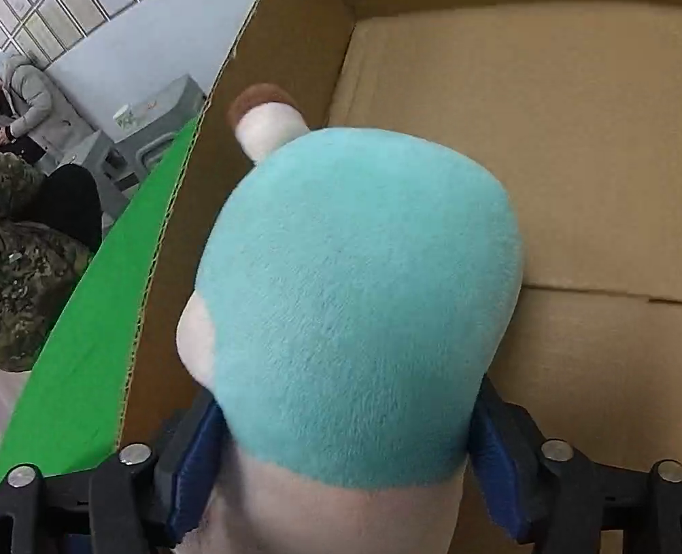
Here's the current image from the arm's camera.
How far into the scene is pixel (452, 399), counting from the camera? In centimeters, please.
About 9.4 cm

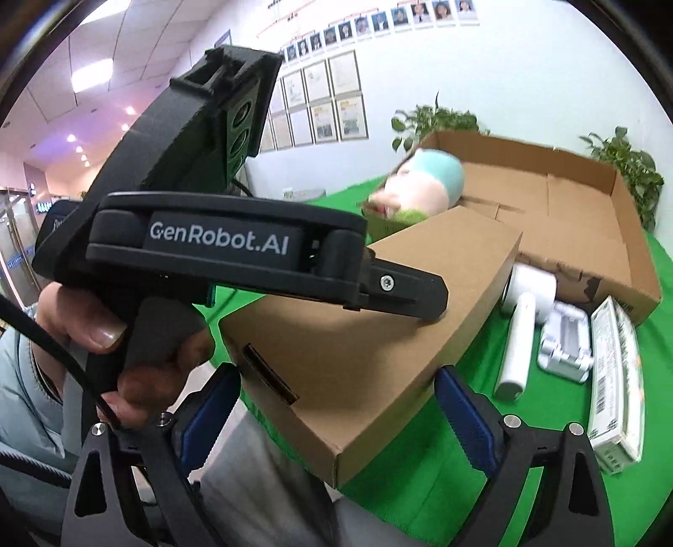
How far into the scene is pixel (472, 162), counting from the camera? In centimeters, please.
About 55.1 cm

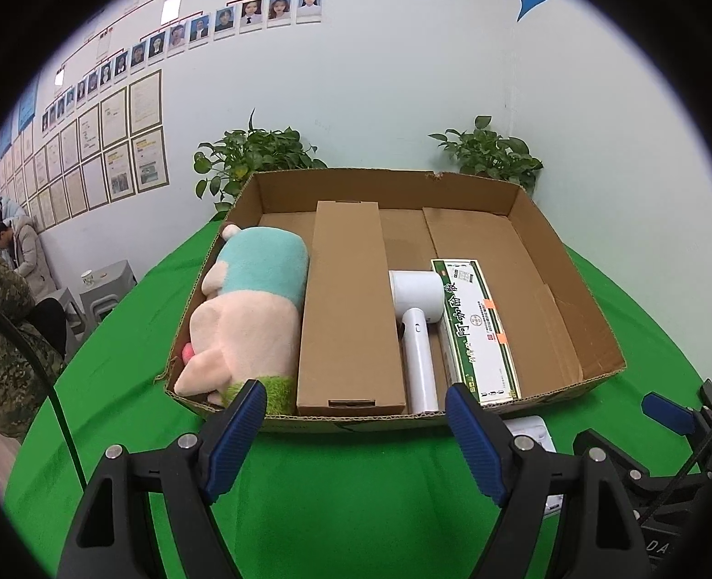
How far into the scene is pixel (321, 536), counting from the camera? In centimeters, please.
About 14.9 cm

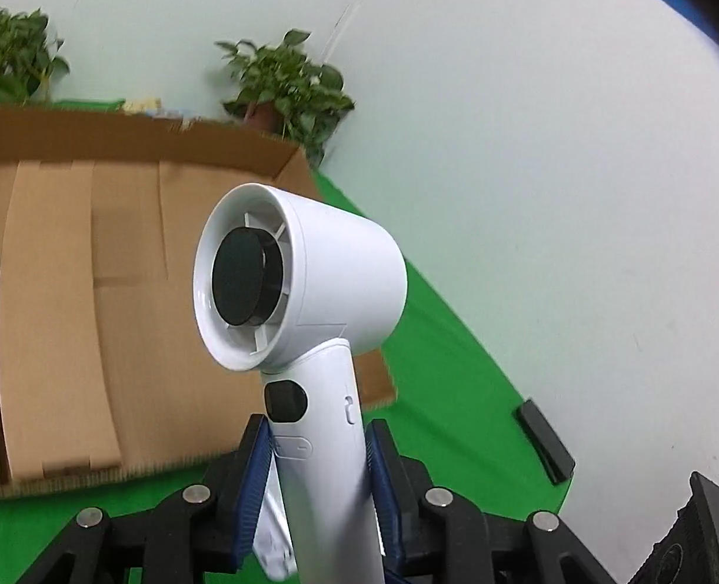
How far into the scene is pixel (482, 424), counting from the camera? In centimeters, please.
About 52.0 cm

